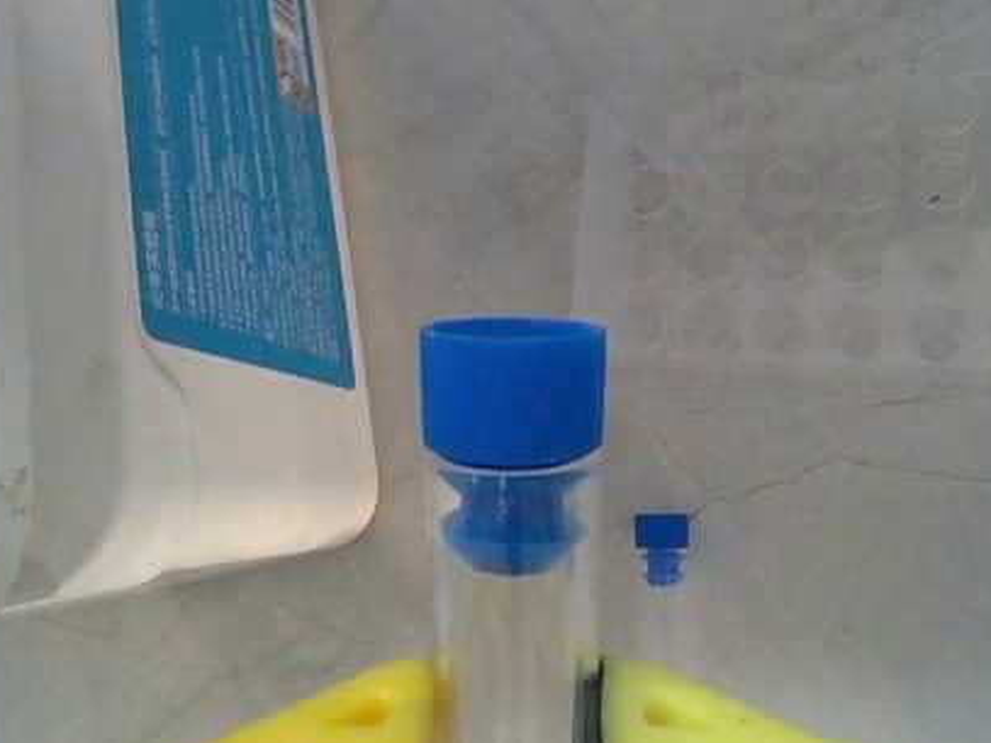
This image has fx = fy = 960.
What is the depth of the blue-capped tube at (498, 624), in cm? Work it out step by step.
True size ≈ 1.3 cm
Endpoints: (439, 624), (592, 624)
Size in pixels = 592 − 439 = 153 px
Depth = focal length × true size ÷ size in pixels = 960 × 1.3 ÷ 153 = 8.2 cm
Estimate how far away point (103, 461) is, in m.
0.204
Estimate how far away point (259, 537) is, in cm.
26.4
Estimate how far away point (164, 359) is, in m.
0.231
